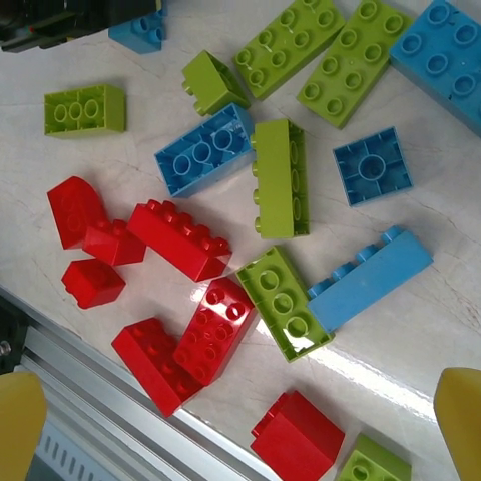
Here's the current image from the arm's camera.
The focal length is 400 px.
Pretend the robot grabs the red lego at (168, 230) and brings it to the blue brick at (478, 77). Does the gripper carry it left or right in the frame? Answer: Right
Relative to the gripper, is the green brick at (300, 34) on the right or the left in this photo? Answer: Right
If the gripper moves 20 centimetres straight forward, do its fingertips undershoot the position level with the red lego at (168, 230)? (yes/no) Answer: No
